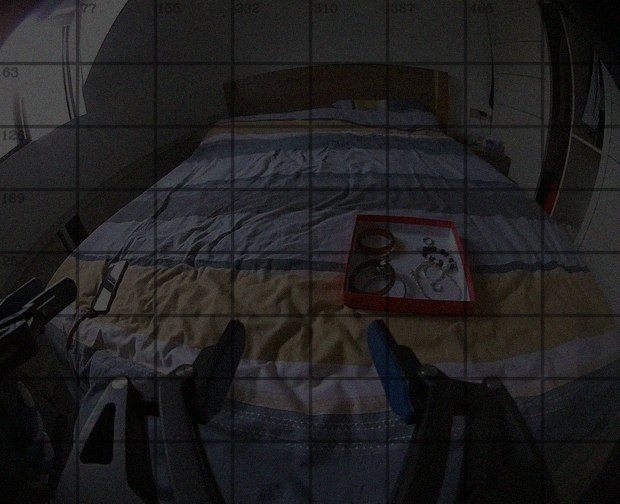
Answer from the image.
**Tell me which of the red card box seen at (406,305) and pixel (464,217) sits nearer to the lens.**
red card box seen at (406,305)

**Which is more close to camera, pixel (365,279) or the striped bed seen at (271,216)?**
pixel (365,279)

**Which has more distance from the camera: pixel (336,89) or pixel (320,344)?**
pixel (336,89)

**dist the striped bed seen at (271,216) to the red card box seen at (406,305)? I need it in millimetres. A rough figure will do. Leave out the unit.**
371

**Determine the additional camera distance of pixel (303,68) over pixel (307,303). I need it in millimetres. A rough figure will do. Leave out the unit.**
1060

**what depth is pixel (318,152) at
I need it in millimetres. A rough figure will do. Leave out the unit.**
957

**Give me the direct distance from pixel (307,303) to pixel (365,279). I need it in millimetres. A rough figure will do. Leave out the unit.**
107

